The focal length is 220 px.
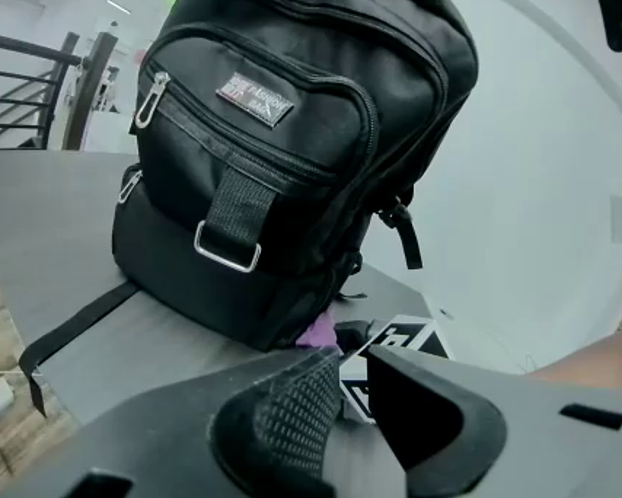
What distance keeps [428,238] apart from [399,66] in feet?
2.444

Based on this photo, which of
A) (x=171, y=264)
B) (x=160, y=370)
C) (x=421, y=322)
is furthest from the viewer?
(x=171, y=264)

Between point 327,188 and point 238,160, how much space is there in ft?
0.197

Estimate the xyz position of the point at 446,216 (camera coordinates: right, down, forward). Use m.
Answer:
(0.491, -0.120, 0.703)

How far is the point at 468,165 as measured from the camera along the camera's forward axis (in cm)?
63.7

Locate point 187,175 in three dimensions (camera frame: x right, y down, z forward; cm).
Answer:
(-8.9, -5.0, 14.6)

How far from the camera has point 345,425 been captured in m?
0.273

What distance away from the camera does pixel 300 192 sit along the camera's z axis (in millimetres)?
135

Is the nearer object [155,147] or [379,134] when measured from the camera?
[379,134]

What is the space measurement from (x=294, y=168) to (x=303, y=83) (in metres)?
0.070

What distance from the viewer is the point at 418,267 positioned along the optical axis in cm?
28.9

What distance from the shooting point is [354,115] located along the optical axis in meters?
0.115

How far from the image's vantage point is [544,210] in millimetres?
574

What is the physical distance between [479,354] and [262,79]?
2.762ft

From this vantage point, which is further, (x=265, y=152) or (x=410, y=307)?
(x=410, y=307)

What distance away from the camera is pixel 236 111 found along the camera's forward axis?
0.459 ft

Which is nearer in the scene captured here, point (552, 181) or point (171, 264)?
point (171, 264)

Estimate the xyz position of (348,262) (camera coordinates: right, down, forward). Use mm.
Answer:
(52, 19, 303)

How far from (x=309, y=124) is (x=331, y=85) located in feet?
0.099

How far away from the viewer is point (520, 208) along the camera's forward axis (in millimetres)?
608

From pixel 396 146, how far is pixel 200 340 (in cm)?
30.2

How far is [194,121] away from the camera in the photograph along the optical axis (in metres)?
0.138

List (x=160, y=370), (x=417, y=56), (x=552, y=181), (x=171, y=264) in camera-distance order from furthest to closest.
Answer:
(x=552, y=181) → (x=171, y=264) → (x=160, y=370) → (x=417, y=56)
